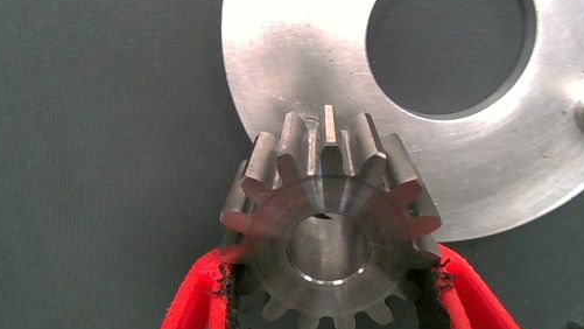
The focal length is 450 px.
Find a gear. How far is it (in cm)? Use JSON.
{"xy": [330, 205], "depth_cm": 8.0}
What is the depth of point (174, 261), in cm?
16.8
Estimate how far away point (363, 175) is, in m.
0.079
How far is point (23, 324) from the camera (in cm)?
17.9
